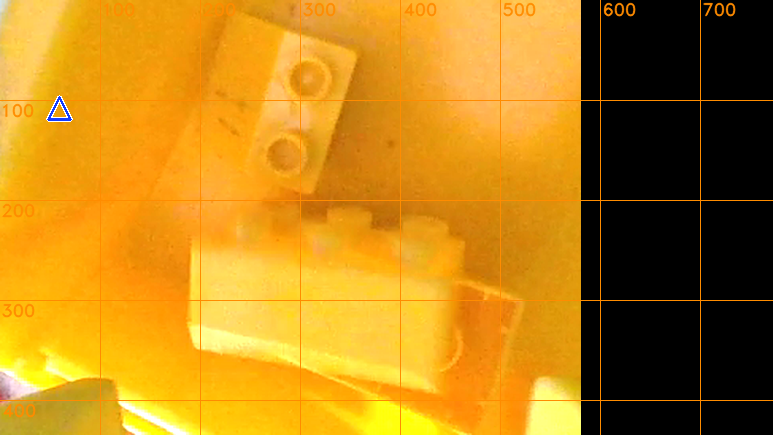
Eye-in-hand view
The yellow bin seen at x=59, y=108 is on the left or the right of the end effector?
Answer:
left
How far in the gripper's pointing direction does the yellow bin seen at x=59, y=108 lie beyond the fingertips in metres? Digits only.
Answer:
0.024
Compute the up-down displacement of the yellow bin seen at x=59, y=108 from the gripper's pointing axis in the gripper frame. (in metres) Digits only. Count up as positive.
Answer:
0.039
